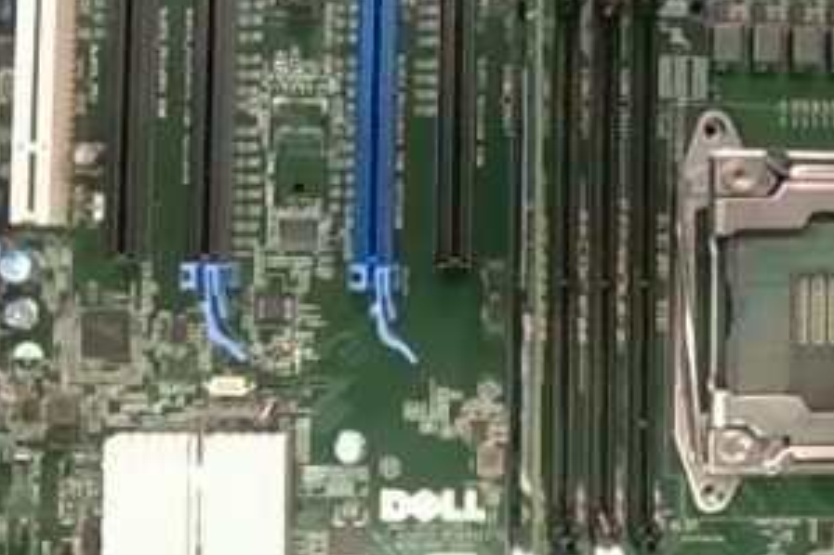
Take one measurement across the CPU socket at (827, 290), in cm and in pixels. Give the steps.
True size ≈ 8.4 cm
Opposite edges: (827, 151), (827, 472)
Size in pixels = 472 − 151 = 321 px
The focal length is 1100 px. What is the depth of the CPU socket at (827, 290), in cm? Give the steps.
Distance = focal length × true size / size in pixels = 1100 × 8.4 / 321 = 28.8 cm
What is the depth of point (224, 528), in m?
0.270
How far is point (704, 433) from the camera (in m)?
0.283
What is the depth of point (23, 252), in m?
0.271
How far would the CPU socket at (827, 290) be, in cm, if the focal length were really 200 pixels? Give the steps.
Distance = focal length × true size / size in pixels = 200 × 8.4 / 321 = 5.2 cm
